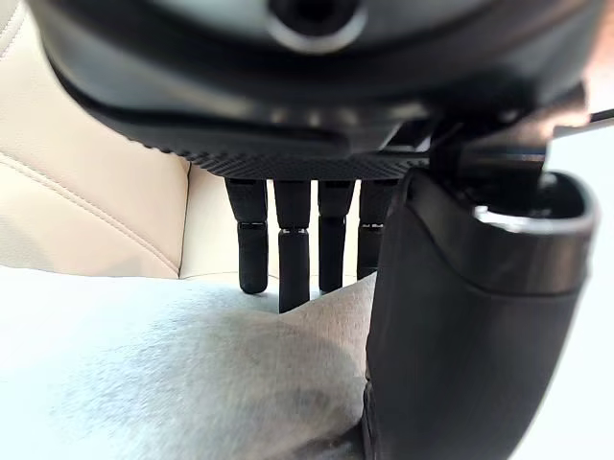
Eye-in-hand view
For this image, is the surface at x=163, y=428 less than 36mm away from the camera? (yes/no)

no

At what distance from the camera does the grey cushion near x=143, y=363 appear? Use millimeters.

88mm or so.

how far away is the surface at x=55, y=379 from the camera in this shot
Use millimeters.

It's about 81mm away.

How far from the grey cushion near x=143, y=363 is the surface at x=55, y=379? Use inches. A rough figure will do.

Approximately 1in.

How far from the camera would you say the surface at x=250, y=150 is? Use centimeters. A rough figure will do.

6cm or so.

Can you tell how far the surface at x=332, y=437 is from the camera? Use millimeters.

Maybe 83mm.

